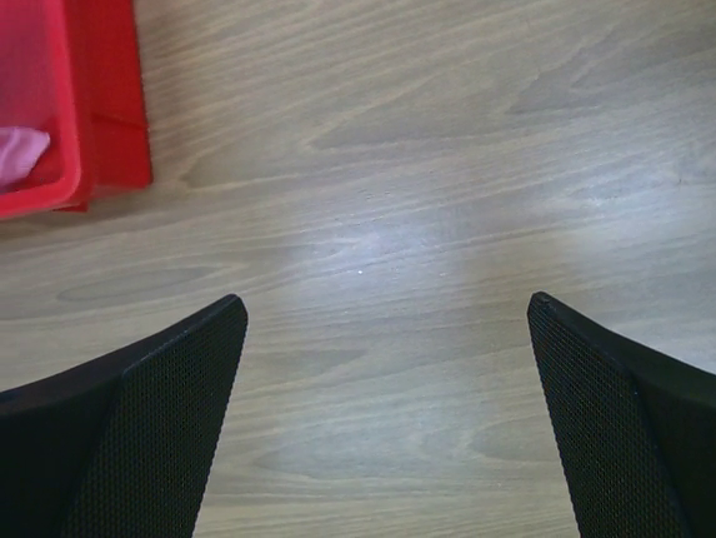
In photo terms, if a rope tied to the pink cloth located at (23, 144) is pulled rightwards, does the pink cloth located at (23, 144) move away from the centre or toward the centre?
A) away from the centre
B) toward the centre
B
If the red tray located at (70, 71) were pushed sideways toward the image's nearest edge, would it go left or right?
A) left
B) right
A
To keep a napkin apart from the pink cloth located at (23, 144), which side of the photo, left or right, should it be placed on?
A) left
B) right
B
